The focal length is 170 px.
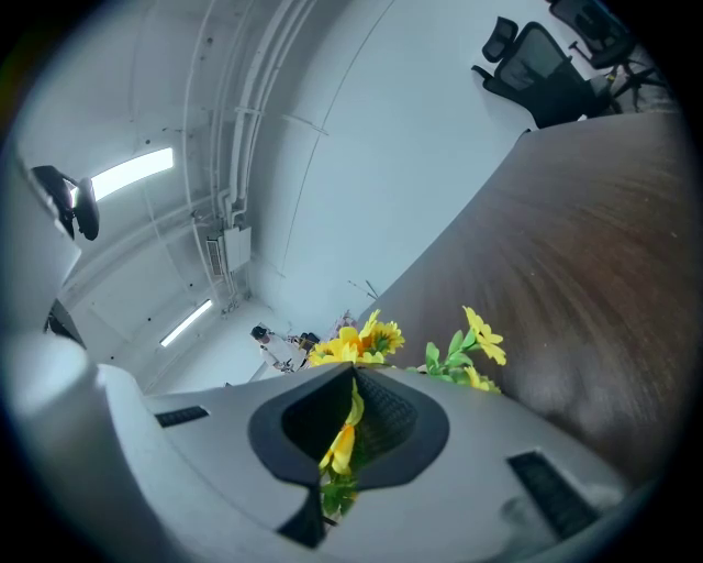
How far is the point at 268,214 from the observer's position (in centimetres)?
244.2

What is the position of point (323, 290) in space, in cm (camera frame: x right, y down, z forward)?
(-50.5, 26.8, 291.8)

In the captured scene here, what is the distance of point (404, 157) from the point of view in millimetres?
1315

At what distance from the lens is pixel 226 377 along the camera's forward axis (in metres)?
2.896

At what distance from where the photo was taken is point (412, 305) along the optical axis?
481 mm

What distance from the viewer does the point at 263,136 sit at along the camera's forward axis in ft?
5.498

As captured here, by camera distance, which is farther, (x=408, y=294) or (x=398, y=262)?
(x=398, y=262)

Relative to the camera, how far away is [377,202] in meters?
1.683

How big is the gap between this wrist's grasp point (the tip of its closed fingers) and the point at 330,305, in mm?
3054

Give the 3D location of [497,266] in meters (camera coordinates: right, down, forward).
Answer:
(0.259, -0.016, 0.239)

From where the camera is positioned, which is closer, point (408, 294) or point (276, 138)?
point (408, 294)

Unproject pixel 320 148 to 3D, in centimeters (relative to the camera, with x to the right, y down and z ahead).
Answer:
(-35.0, -140.7, 156.1)

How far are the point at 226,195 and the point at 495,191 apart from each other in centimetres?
273.0

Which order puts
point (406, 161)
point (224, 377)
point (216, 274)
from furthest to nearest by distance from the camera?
1. point (224, 377)
2. point (216, 274)
3. point (406, 161)

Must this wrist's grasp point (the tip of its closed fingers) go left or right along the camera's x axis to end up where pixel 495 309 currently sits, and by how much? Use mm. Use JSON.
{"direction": "right", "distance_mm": 220}

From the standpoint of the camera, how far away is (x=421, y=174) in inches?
52.82

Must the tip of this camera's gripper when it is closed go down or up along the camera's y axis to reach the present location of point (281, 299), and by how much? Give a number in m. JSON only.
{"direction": "down", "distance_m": 0.518}

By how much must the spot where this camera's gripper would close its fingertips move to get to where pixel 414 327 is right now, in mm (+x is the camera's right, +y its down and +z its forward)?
(164, 75, 283)

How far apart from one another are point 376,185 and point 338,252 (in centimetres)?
103.1

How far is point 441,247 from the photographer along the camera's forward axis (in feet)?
1.748

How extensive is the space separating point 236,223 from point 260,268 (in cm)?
133.6

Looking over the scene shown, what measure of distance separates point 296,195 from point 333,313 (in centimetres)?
221.5

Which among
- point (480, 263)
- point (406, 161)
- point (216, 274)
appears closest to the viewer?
point (480, 263)

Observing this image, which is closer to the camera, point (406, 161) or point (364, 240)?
point (406, 161)

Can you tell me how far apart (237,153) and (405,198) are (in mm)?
1880

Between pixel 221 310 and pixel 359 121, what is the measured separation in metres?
4.313

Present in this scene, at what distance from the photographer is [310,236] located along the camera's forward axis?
7.702ft
